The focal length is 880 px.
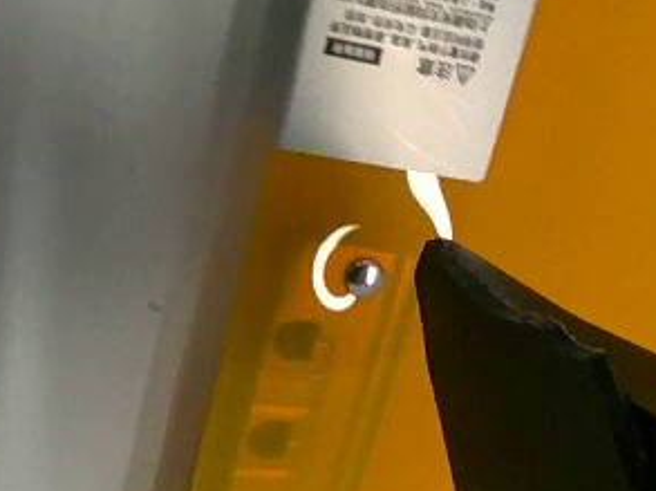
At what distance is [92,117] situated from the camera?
0.534 ft

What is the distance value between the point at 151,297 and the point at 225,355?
1.9cm

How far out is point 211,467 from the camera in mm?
186

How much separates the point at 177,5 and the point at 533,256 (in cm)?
9.2

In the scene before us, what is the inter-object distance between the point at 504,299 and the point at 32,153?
0.308 ft

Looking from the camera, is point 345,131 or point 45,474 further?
point 45,474

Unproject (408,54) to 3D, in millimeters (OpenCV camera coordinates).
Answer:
(15, -36, 164)

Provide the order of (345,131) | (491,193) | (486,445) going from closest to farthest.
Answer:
(486,445) < (345,131) < (491,193)

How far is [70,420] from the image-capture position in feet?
0.608

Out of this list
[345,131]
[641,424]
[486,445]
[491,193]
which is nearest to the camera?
[641,424]

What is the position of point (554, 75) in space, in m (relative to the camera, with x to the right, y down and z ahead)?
(0.045, -0.034, 0.180)

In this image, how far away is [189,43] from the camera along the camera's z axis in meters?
0.163

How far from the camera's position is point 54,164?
164mm

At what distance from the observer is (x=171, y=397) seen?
18.9cm

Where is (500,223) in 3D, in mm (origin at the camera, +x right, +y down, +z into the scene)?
(35, -5, 188)

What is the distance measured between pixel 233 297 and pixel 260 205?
0.024m

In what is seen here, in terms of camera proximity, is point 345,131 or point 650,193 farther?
point 650,193

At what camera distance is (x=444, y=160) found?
17.2 centimetres

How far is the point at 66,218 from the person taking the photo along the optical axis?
16.9 centimetres

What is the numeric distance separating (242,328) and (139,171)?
0.037 metres

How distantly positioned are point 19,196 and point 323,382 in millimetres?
73

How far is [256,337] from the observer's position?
178mm
